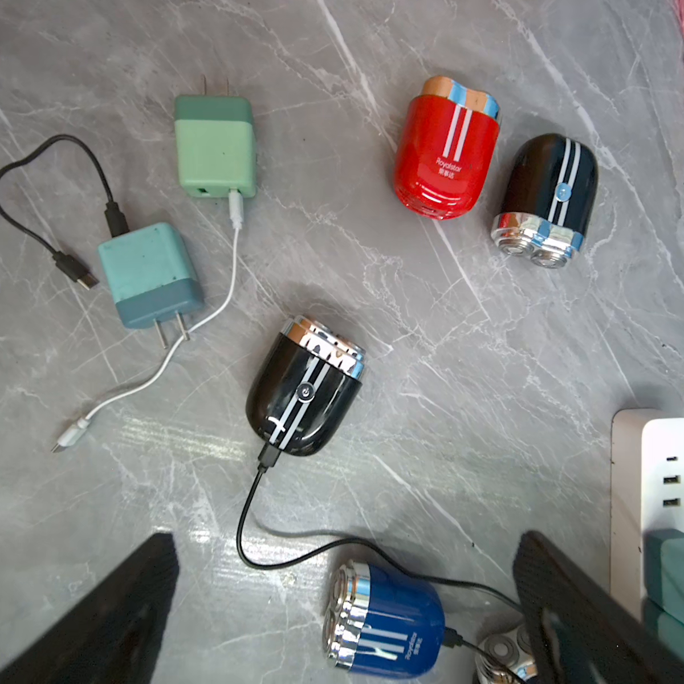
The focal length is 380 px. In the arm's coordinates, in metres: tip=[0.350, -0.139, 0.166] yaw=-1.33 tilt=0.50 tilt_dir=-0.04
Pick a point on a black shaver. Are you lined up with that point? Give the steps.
Black shaver: at (306, 386)
Going straight down, the gripper lands at: (317, 434)
Offset right in the image ≈ -0.007 m
Offset up in the image ≈ 0.026 m
Image right, in the arm's axes = (cos(yaw), sin(yaw)) = (cos(-1.33), sin(-1.33)) = (0.238, -0.971)
Image up, in the arm's axes = (-sin(yaw), cos(yaw)) = (0.971, 0.238)
Move = offset right · image right + offset up · image up = -0.007 · (0.238, -0.971) + 0.026 · (0.971, 0.238) = (0.024, 0.013) m
Target = tip + move = (0.350, -0.139) + (0.024, 0.013) = (0.374, -0.126) m
Length of the move = √(0.024² + 0.013²) = 0.027 m
Lined up (within 0.02 m)? 0.027 ≥ 0.02, so no
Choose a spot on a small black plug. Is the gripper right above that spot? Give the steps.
Small black plug: at (70, 267)
Going straight down, the gripper lands at: (317, 434)
Offset right in the image ≈ -0.139 m
Offset up in the image ≈ 0.090 m
Image right, in the arm's axes = (cos(yaw), sin(yaw)) = (cos(-1.33), sin(-1.33)) = (0.238, -0.971)
Image up, in the arm's axes = (-sin(yaw), cos(yaw)) = (0.971, 0.238)
Move = offset right · image right + offset up · image up = -0.139 · (0.238, -0.971) + 0.090 · (0.971, 0.238) = (0.054, 0.156) m
Target = tip + move = (0.350, -0.139) + (0.054, 0.156) = (0.404, 0.017) m
Length of the move = √(0.054² + 0.156²) = 0.165 m
Lined up (within 0.02 m)? 0.165 ≥ 0.02, so no
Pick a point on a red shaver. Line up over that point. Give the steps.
Red shaver: at (450, 131)
Going straight down, the gripper lands at: (317, 434)
Offset right in the image ≈ 0.076 m
Offset up in the image ≈ 0.160 m
Image right, in the arm's axes = (cos(yaw), sin(yaw)) = (cos(-1.33), sin(-1.33)) = (0.238, -0.971)
Image up, in the arm's axes = (-sin(yaw), cos(yaw)) = (0.971, 0.238)
Move = offset right · image right + offset up · image up = 0.076 · (0.238, -0.971) + 0.160 · (0.971, 0.238) = (0.173, -0.036) m
Target = tip + move = (0.350, -0.139) + (0.173, -0.036) = (0.523, -0.175) m
Length of the move = √(0.173² + (-0.036)²) = 0.177 m
Already lined up (within 0.02 m)? 0.177 ≥ 0.02, so no
